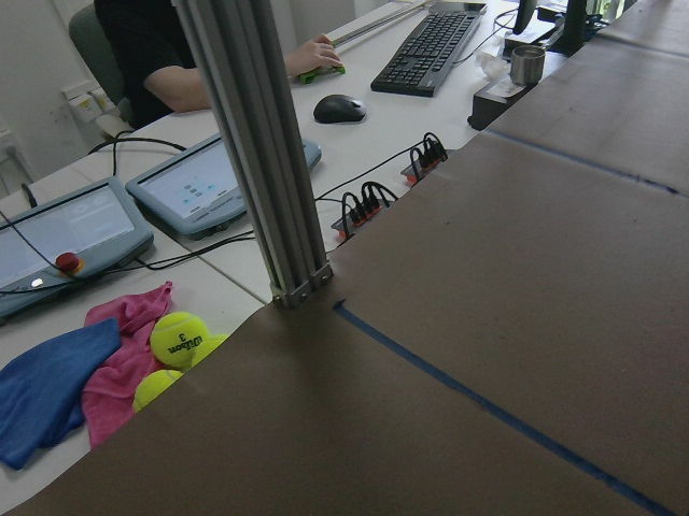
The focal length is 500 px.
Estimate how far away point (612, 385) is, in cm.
44.3
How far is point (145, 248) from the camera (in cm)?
78.7
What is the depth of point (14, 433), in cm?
55.8
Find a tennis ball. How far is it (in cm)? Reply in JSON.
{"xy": [158, 381], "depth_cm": 53.7}
